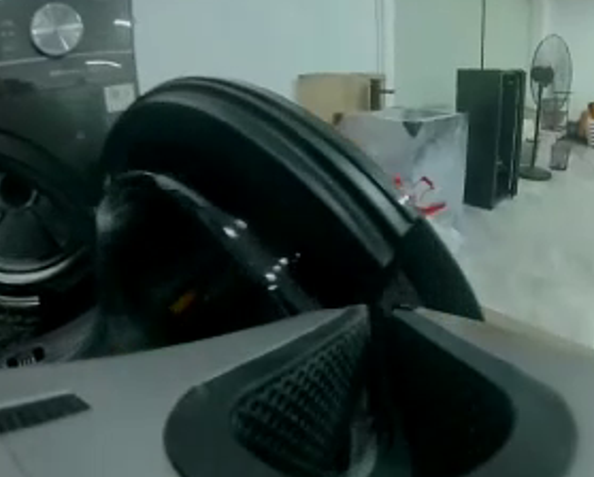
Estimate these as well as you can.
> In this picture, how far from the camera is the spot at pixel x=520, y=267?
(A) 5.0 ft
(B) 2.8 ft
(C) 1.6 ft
(A) 5.0 ft
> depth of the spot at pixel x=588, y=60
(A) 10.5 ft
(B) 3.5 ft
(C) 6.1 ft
(A) 10.5 ft
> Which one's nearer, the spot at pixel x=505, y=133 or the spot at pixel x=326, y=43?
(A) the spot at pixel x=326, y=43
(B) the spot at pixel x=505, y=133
(A) the spot at pixel x=326, y=43
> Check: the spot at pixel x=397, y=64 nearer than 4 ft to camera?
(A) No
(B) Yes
(A) No
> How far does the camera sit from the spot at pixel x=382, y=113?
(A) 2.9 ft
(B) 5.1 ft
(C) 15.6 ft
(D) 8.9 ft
(B) 5.1 ft
